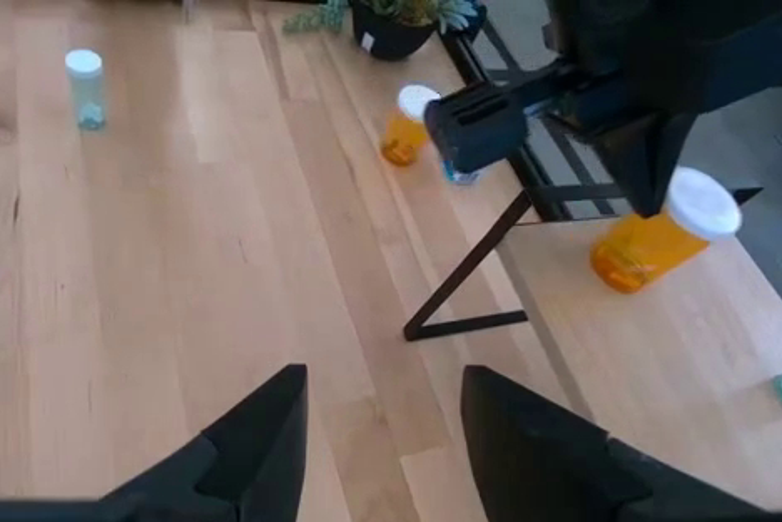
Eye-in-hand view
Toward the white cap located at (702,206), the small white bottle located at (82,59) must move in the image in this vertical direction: down.
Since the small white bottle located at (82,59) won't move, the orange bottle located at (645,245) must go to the left in the image to meet it.
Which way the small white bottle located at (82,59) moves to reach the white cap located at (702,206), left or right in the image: right.
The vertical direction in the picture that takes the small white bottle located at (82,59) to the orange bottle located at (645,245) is down.
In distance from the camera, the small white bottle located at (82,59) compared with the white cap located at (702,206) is farther.
